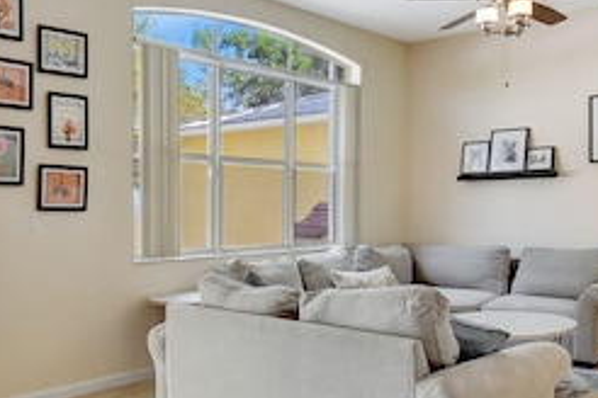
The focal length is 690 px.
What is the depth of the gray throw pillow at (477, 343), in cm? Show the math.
Edges: (453, 334), (510, 334)
Actual size ≈ 22.5 cm
Apparent size = 510 - 453 = 57 px
Depth = focal length × actual size / apparent size = 690 × 22.5 / 57 = 272.4 cm
